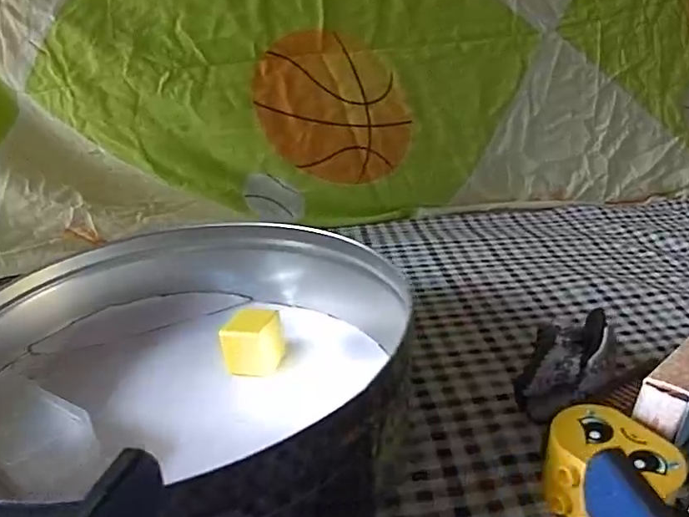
The yellow block at x=253, y=333 — how wide is it in reality? Say it as you would aloud. Four centimetres
I'd like the distance from the camera to the yellow block at x=253, y=333. Say it as you would aloud. Twenty-seven centimetres
